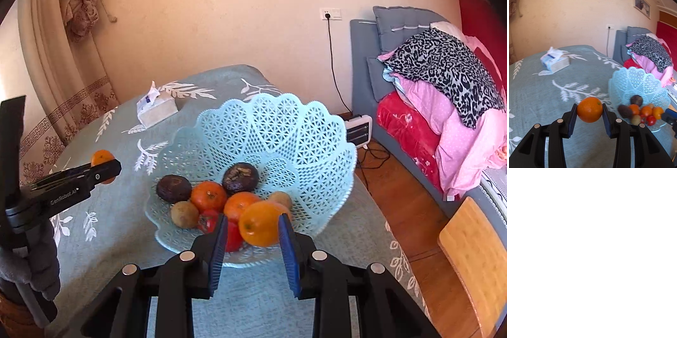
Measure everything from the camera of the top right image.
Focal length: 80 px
Question: Tell me the distance between the camera and the table seen at column 538, row 90. A rough figure will do.
Answer: 225 mm

Question: Tell me the distance between the camera and the spot at column 628, row 38. A rough figure will do.
Answer: 1230 mm

Question: Tell me the distance between the camera and the spot at column 645, row 74. A rough figure will do.
Answer: 245 mm

Question: Tell me the distance between the camera and the spot at column 607, row 79. A rough figure will do.
Answer: 295 mm

